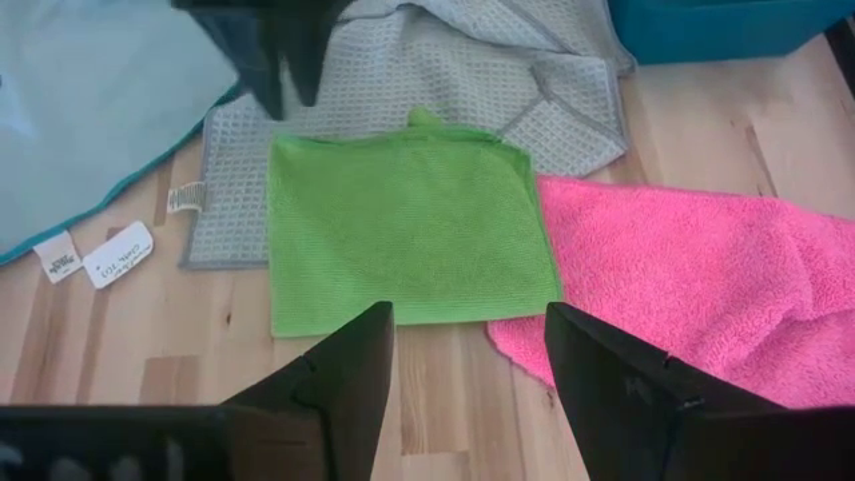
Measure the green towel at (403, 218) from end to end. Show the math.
Actual span ≈ 19.5 cm
Edges: (268, 230), (539, 207)
Span in the image = sqrt((539 - 268)^2 + (230 - 207)^2) = 272 px
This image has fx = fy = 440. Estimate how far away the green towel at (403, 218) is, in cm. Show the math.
Depth = focal length * actual span / span in the image = 440 * 19.5 / 272 = 31.5 cm
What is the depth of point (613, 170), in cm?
35.0
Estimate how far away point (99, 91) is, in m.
0.37
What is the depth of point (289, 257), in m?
0.31
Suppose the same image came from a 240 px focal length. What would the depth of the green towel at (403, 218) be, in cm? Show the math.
Depth = focal length * actual span / span in the image = 240 * 19.5 / 272 = 17.2 cm
